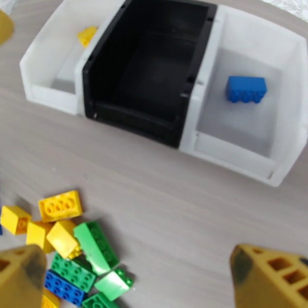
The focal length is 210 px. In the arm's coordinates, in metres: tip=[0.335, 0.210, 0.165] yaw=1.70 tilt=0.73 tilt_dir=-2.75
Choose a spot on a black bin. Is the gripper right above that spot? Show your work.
Black bin: at (148, 66)
Going straight down, the gripper lands at: (174, 225)
Error right in the picture ~ -0.025 m
Error up in the picture ~ 0.211 m
Picture right, in the arm's axes = (cos(yaw), sin(yaw)) = (cos(1.70), sin(1.70)) = (-0.129, 0.992)
Picture up, in the arm's axes = (-sin(yaw), cos(yaw)) = (-0.992, -0.129)
Move = error right * picture right + error up * picture up = -0.025 * (-0.129, 0.992) + 0.211 * (-0.992, -0.129) = (-0.206, -0.052) m
Target = tip + move = (0.335, 0.210) + (-0.206, -0.052) = (0.129, 0.158) m
Length of the move = sqrt((-0.206)**2 + (-0.052)**2) = 0.212 m
Lined up (within 0.02 m)? 0.212 >= 0.02, so no
